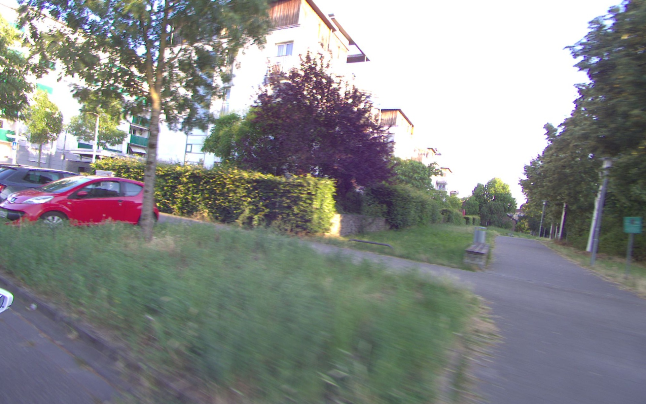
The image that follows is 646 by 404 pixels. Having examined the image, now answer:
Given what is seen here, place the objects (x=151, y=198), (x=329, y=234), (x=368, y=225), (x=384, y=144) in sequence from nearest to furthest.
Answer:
(x=151, y=198), (x=329, y=234), (x=384, y=144), (x=368, y=225)

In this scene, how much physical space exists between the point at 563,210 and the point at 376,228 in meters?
21.6

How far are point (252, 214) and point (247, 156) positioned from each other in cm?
601

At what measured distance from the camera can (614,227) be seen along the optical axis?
21017 millimetres

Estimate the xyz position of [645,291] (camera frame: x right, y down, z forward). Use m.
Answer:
(7.88, 1.89, 8.14)

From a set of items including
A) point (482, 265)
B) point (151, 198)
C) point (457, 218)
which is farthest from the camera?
point (457, 218)

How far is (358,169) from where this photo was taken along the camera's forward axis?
47.0 feet

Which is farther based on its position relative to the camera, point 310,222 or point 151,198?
point 310,222

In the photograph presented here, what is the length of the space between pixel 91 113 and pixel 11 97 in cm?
1029

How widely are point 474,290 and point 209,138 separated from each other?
17.1 meters

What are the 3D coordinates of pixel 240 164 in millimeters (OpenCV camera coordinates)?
(-4343, -2327, 17115)

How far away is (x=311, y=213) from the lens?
11.1m

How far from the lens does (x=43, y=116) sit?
33481mm

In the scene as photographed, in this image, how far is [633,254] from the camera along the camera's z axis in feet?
60.3

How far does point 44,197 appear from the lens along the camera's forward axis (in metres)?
7.56

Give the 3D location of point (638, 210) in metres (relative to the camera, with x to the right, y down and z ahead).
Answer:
(16.34, -0.03, 17.27)

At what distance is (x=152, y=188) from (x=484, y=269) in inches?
330

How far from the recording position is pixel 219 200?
13.2 metres

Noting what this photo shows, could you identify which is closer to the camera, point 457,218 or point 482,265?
point 482,265

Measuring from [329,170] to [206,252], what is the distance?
8.60 m

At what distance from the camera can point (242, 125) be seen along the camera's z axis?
16796 millimetres

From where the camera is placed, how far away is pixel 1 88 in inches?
533

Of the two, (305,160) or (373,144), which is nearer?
(305,160)
